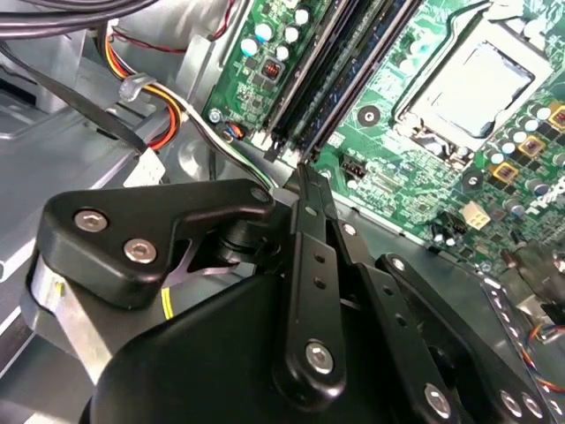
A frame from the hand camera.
distance camera to the point at (218, 170) = 22.9 centimetres
closer one (the point at (197, 153), the point at (291, 291)) = the point at (291, 291)
depth of the point at (409, 376) = 6.9 centimetres
foreground pick, the point at (501, 399) vs the point at (477, 71) = the point at (501, 399)
the point at (327, 321) camera distance = 7.4 centimetres
